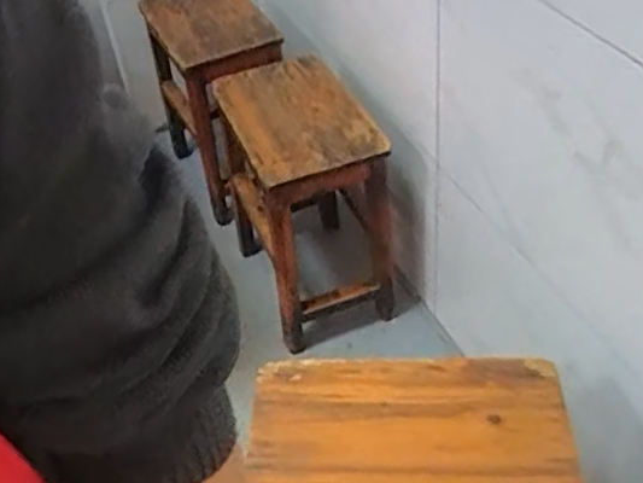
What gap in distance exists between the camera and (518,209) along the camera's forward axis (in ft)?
3.98

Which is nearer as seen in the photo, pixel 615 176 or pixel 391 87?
pixel 615 176

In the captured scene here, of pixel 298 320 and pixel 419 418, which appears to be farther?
pixel 298 320

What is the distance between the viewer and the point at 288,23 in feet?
6.61

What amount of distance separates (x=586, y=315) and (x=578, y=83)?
34.8cm

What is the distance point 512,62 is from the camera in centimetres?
110.9

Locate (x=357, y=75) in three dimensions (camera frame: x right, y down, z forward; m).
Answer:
(0.073, -0.337, 1.602)

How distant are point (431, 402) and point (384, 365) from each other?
0.258ft

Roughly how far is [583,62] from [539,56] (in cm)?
9.6

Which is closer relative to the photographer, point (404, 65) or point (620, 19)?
point (620, 19)

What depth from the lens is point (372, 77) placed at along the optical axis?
5.097ft

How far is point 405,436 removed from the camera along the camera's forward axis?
0.95m

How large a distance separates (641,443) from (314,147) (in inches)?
27.74

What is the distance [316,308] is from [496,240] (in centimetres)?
43.8

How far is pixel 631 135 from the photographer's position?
35.84 inches

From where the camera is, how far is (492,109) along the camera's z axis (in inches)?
47.40

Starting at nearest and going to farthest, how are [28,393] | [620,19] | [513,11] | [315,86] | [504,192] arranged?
[28,393]
[620,19]
[513,11]
[504,192]
[315,86]

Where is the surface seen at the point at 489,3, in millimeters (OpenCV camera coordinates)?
(234, -333, 1106)

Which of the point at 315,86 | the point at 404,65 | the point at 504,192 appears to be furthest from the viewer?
the point at 315,86

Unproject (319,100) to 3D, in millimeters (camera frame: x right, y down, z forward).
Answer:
(-5, -272, 1526)

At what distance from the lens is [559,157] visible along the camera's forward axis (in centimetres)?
107.3

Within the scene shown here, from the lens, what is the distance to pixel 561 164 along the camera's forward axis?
107.2 cm

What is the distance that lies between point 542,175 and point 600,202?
0.407ft
